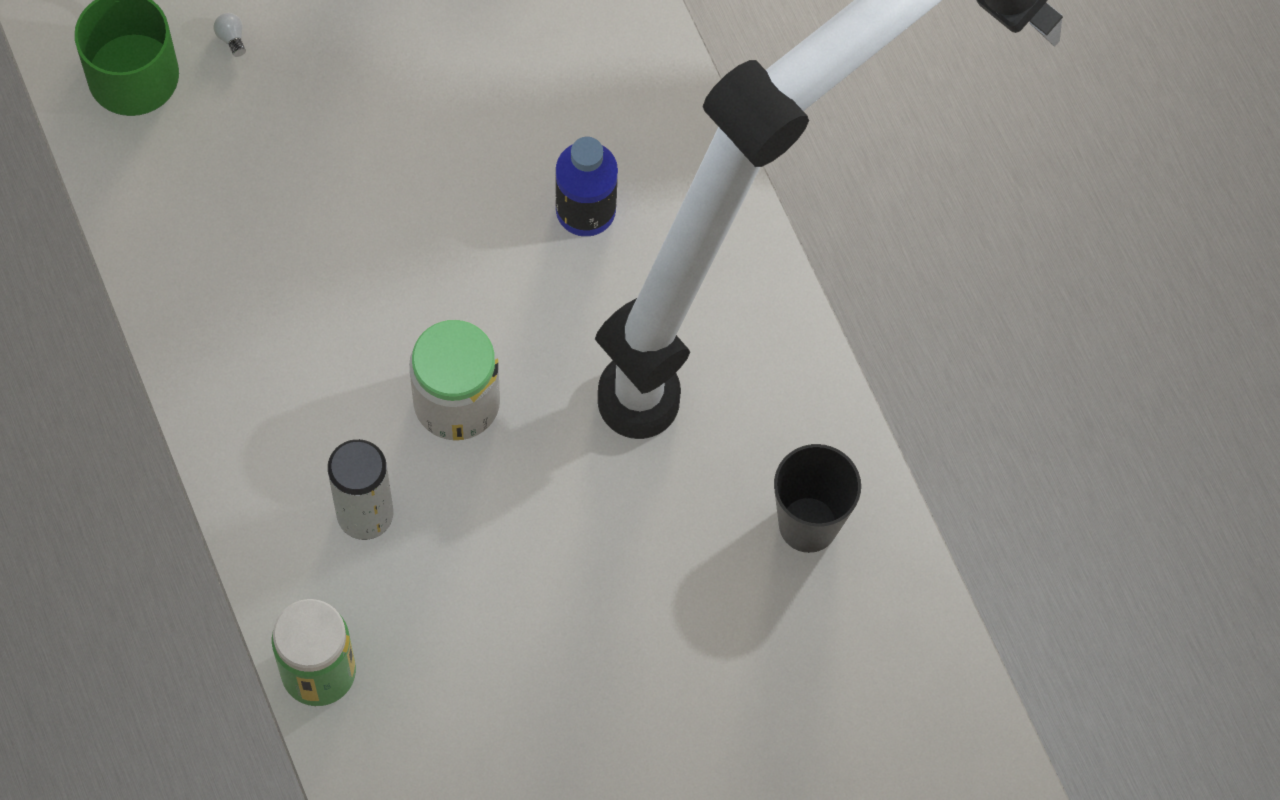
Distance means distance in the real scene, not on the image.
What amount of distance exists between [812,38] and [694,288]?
27.2 centimetres

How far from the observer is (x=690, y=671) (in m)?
2.88

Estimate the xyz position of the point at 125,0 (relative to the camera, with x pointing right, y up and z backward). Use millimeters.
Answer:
(-497, 386, -3026)

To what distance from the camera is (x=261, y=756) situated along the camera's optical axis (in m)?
3.77

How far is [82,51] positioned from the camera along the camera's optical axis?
3.03 meters

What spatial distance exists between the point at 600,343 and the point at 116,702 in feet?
3.94

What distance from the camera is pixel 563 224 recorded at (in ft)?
9.93

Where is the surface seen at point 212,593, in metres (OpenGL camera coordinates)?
(-0.524, -0.237, -3.841)

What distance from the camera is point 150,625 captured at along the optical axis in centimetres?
382.5

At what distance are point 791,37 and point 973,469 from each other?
2.106 ft

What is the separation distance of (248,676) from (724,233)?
135.2 cm

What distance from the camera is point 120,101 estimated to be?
303.5 centimetres

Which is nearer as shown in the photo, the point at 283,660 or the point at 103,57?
the point at 283,660

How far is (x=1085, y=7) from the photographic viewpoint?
13.662ft

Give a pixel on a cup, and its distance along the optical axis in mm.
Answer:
[815,495], 2928 mm

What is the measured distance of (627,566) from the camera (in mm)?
2911

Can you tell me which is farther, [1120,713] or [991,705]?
[1120,713]

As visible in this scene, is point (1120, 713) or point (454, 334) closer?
point (454, 334)

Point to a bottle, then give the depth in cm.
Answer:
[586, 187], 293.9 cm
